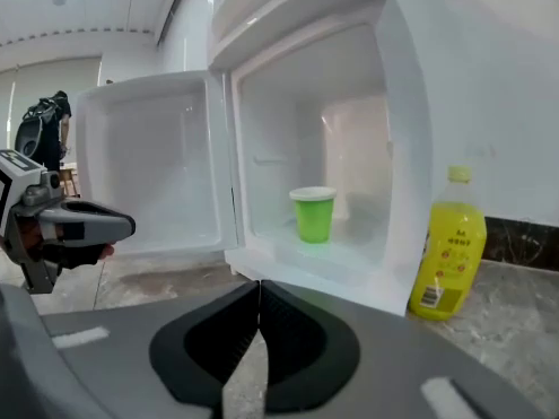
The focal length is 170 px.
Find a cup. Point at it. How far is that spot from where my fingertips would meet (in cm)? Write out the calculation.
Where the fingertips would meet: pixel (249, 276), depth ~ 10.7 cm
Cup: pixel (312, 215), depth ~ 24.2 cm
Ahead = object depth - fingertip depth = 24.2 - 10.7 = 13.5 cm
Right of the fingertips ~ 8.3 cm
Down from the fingertips ~ -2.6 cm
Straight-line distance = sqrt(ahead**2 + right**2 + down**2) = sqrt(13.5**2 + 8.3**2 + (-2.6)**2) = 16.1 cm
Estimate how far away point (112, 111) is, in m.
0.255
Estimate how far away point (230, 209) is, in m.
0.312
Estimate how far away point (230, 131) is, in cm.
29.8
